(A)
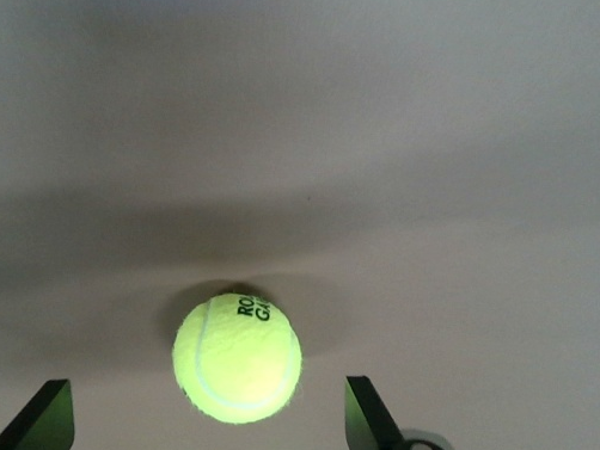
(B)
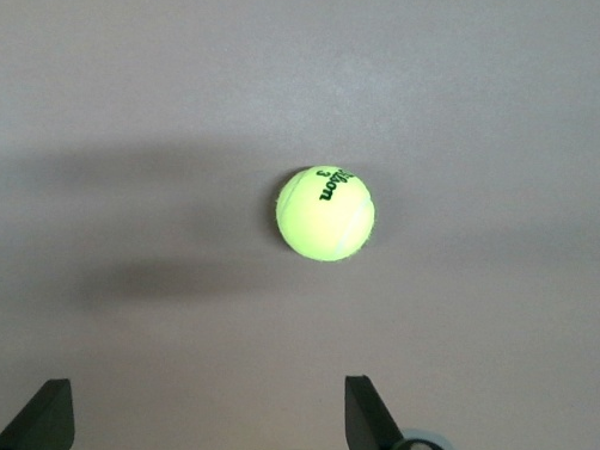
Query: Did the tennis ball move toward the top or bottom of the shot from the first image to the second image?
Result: Top.
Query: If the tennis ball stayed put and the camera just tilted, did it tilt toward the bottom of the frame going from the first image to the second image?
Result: Yes.
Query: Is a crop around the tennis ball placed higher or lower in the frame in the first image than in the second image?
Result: Lower.
